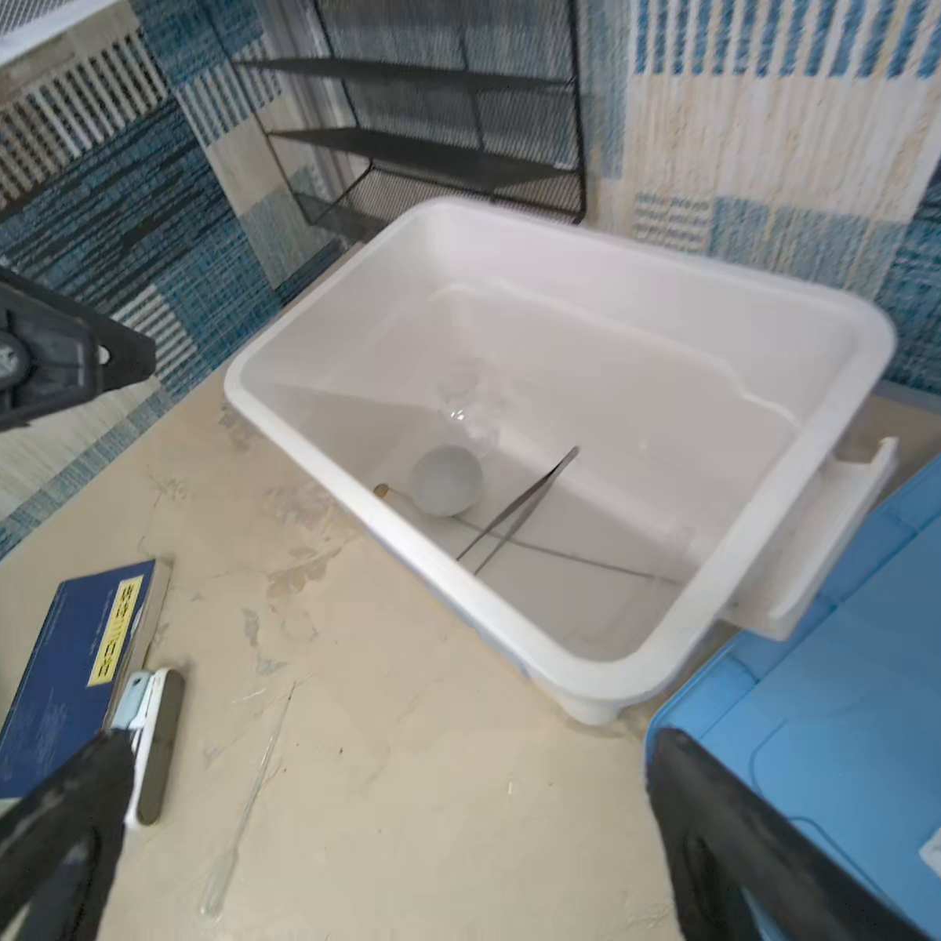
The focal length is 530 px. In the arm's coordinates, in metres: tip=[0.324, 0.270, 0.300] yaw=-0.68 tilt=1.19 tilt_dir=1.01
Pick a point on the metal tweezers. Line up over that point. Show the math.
Metal tweezers: pixel (533, 495)
Spot straight below the gripper: (525, 888)
Offset right in the image: about 0.049 m
Offset up in the image: about 0.245 m
Image right, in the arm's axes = (cos(yaw), sin(yaw)) = (cos(-0.68), sin(-0.68)) = (0.778, -0.629)
Image up, in the arm's axes = (-sin(yaw), cos(yaw)) = (0.629, 0.778)
Move = offset right * image right + offset up * image up = 0.049 * (0.778, -0.629) + 0.245 * (0.629, 0.778) = (0.192, 0.160) m
New position = tip + move = (0.324, 0.270) + (0.192, 0.160) = (0.516, 0.430) m
Distance to move = sqrt(0.192^2 + 0.160^2) = 0.250 m
Lined up before moving (within 0.02 m)? 0.250 >= 0.02, so no
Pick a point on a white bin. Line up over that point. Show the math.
White bin: pixel (506, 335)
Spot straight below the gripper: (525, 888)
Offset right in the image: about 0.051 m, after correcting for the viewing angle (in raw pixels, the point is left of the landing spot)
Offset up in the image: about 0.346 m
Image right, in the arm's axes = (cos(yaw), sin(yaw)) = (cos(-0.68), sin(-0.68)) = (0.778, -0.629)
Image up, in the arm's axes = (-sin(yaw), cos(yaw)) = (0.629, 0.778)
Move = offset right * image right + offset up * image up = 0.051 * (0.778, -0.629) + 0.346 * (0.629, 0.778) = (0.257, 0.237) m
New position = tip + move = (0.324, 0.270) + (0.257, 0.237) = (0.581, 0.507) m
Distance to move = sqrt(0.257^2 + 0.237^2) = 0.350 m
Lined up before moving (within 0.02 m)? 0.350 >= 0.02, so no
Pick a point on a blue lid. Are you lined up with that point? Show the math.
Blue lid: pixel (930, 710)
Spot straight below the gripper: (525, 888)
Offset right in the image: about 0.234 m
Offset up in the image: about 0.067 m
Image right, in the arm's axes = (cos(yaw), sin(yaw)) = (cos(-0.68), sin(-0.68)) = (0.778, -0.629)
Image up, in the arm's axes = (-sin(yaw), cos(yaw)) = (0.629, 0.778)
Move = offset right * image right + offset up * image up = 0.234 * (0.778, -0.629) + 0.067 * (0.629, 0.778) = (0.224, -0.095) m
New position = tip + move = (0.324, 0.270) + (0.224, -0.095) = (0.548, 0.175) m
Distance to move = sqrt(0.224^2 + (-0.095)^2) = 0.243 m
Lined up (within 0.02 m)? 0.243 >= 0.02, so no
